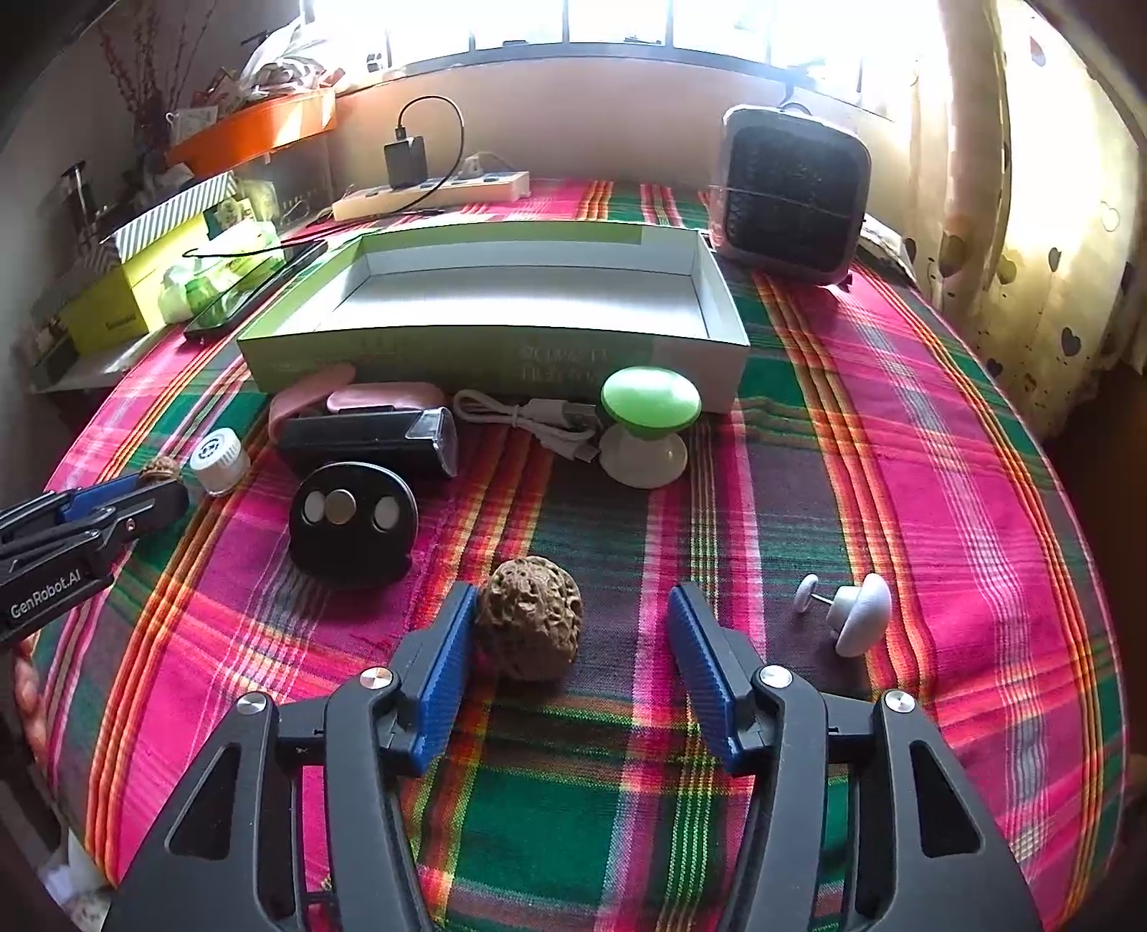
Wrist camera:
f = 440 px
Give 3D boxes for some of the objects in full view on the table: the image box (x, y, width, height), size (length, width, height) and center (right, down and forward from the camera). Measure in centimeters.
white mushroom-shaped knob: [794, 574, 98, 83], [3.0, 1.7, 2.4], [8.0, 4.2, 10.8] cm
brown walnut: [475, 556, 108, 125], [2.7, 2.5, 2.5], [-1.1, 4.1, 10.8] cm
black oval case: [289, 462, 129, 127], [4.5, 3.4, 2.7], [-7.0, 1.9, 12.6] cm
green and white knob: [600, 366, 101, 123], [3.1, 2.6, 3.0], [2.5, -1.2, 15.3] cm

